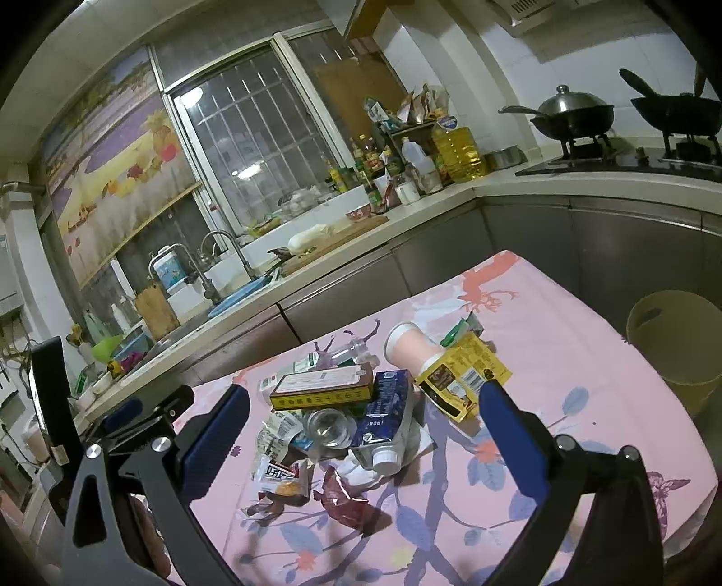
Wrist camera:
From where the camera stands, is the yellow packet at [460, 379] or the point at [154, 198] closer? yellow packet at [460, 379]
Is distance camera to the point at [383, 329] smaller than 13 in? no
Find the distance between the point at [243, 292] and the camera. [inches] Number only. 37.2
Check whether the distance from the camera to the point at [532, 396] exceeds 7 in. yes
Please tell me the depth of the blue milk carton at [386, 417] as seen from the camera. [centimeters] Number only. 27.8
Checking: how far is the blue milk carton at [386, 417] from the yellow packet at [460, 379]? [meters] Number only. 0.101
